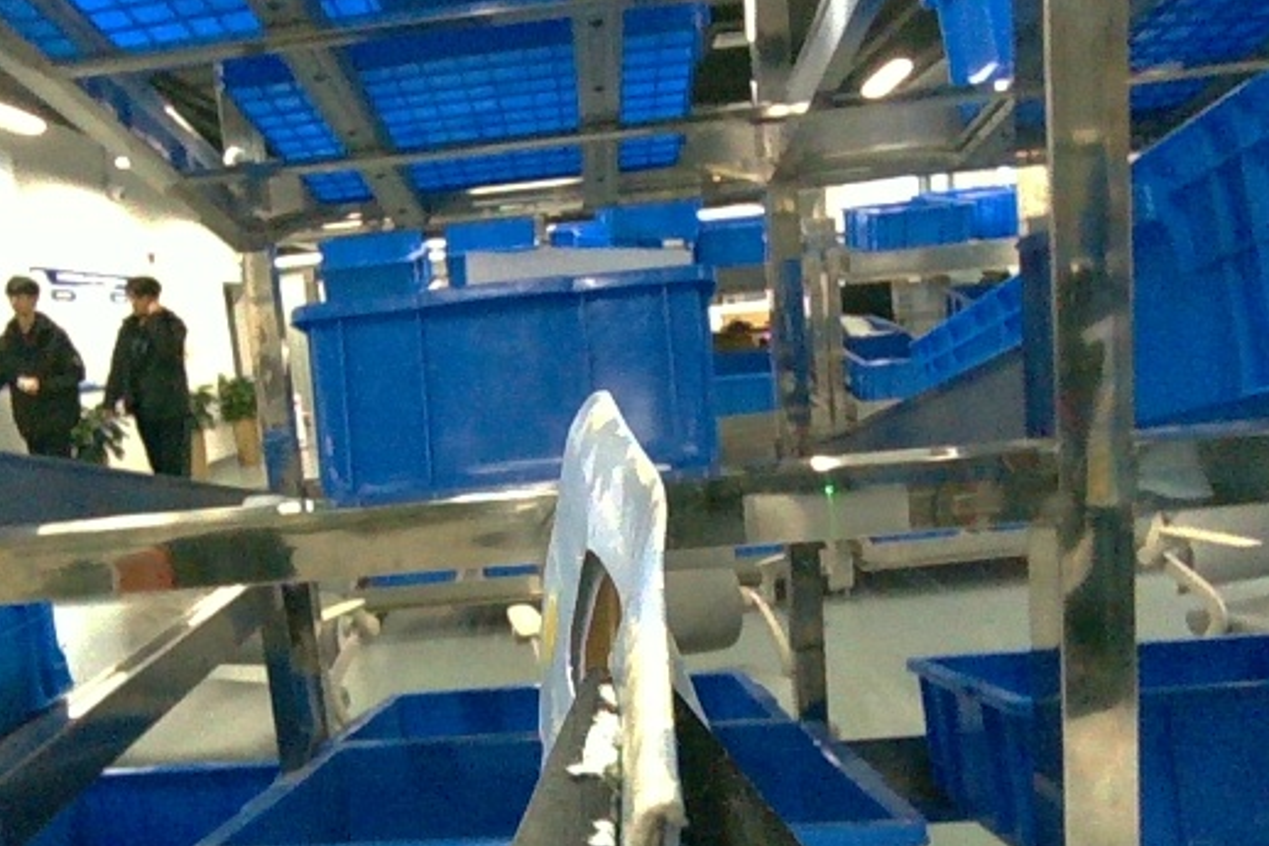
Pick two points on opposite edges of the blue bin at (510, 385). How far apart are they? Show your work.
Real size ≈ 32.4 cm
Edge pixels: (317, 404), (708, 367)
Apparent size = √((708 − 317)² + (404 − 367)²) = 393 px
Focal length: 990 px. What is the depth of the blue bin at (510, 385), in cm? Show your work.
Depth = focal length × real size / apparent size = 990 × 32.4 / 393 = 81.6 cm
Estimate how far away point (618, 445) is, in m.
0.132
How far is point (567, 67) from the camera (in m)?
0.899
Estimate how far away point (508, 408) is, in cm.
81.8
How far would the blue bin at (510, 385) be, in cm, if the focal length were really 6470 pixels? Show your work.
Depth = focal length × real size / apparent size = 6470 × 32.4 / 393 = 533.4 cm
